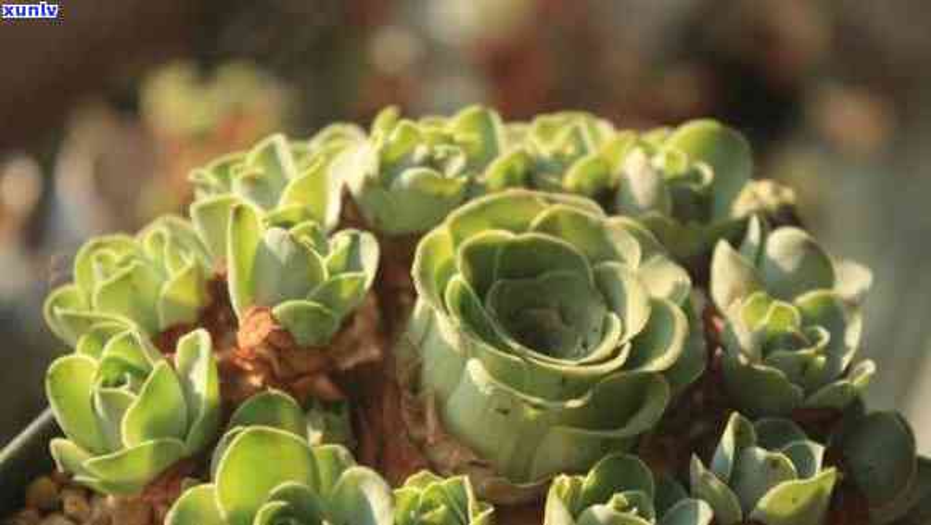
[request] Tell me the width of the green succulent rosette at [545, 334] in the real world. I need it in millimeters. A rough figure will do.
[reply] 50 mm
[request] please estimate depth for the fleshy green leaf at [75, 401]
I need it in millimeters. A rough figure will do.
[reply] 372 mm
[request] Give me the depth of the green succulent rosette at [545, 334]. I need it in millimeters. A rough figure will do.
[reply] 370 mm
